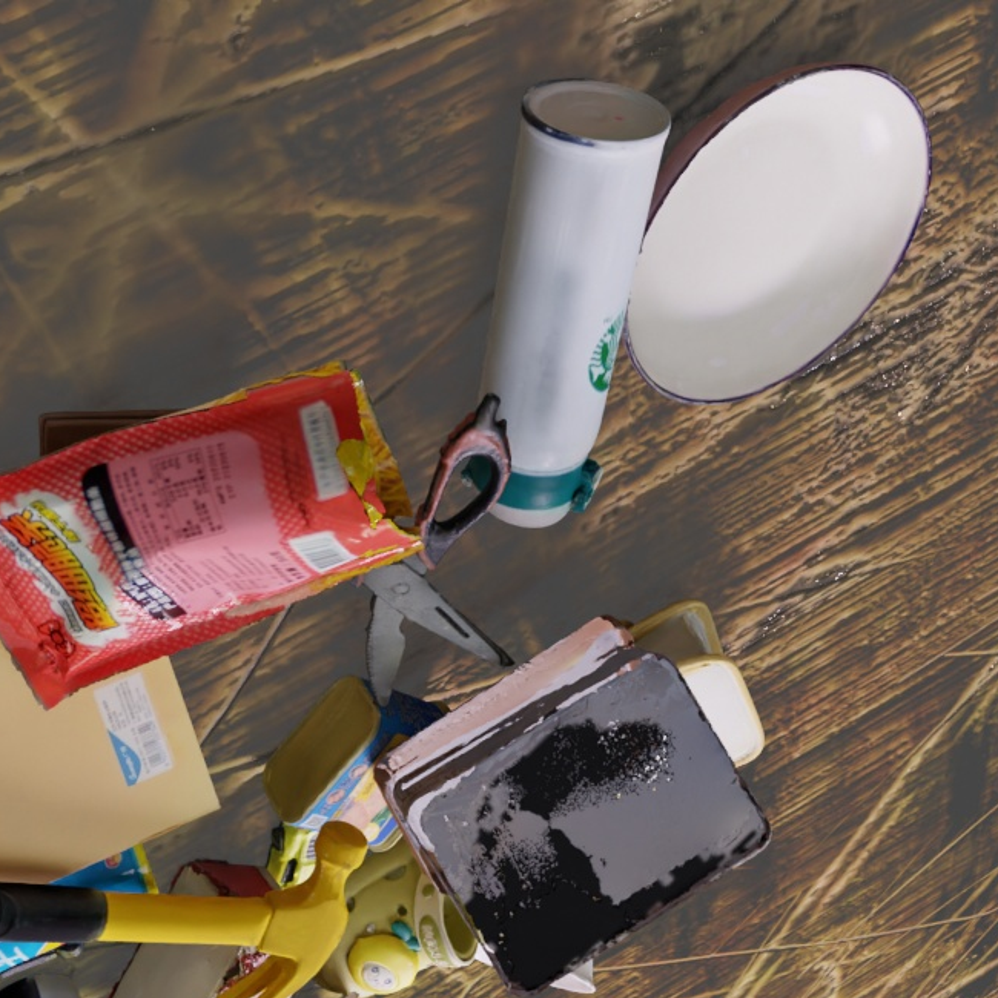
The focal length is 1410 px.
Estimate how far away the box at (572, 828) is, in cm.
84.2
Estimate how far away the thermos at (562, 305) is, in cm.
69.3
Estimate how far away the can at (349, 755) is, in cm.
86.5
